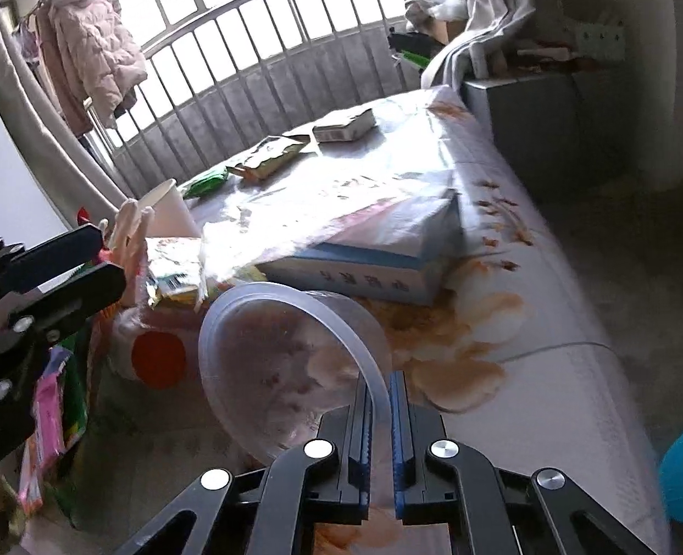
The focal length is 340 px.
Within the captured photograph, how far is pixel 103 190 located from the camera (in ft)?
4.03

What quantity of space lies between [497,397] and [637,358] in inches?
27.64

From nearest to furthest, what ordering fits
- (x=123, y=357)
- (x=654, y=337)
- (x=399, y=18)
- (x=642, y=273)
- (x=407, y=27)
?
(x=123, y=357)
(x=654, y=337)
(x=642, y=273)
(x=407, y=27)
(x=399, y=18)

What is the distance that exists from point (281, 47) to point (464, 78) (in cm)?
146.8

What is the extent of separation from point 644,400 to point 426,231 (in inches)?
27.39

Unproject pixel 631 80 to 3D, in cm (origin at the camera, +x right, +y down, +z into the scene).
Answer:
(87.2, -65.9, 63.3)

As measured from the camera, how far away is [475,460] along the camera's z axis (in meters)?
0.07

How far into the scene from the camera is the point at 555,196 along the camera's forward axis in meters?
0.88

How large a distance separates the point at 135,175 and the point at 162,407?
2483 millimetres

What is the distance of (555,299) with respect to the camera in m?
0.17

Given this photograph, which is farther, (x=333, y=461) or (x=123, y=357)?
(x=123, y=357)

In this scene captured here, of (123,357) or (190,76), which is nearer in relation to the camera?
(123,357)

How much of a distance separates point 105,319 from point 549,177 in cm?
105.1

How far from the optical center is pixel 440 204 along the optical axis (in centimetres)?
18.2

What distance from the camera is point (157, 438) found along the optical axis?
18.4cm

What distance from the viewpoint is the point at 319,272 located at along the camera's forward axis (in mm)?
188

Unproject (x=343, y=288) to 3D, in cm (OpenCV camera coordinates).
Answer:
(0.1, 0.6, 19.3)

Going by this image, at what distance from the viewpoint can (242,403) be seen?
146 millimetres

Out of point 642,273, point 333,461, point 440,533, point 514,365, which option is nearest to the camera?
point 333,461

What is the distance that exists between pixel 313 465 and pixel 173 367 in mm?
172

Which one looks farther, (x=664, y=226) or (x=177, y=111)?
(x=177, y=111)

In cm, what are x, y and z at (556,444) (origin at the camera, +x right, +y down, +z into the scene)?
(9.1, 7.1, 11.2)

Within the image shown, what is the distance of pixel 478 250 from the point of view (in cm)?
19.9
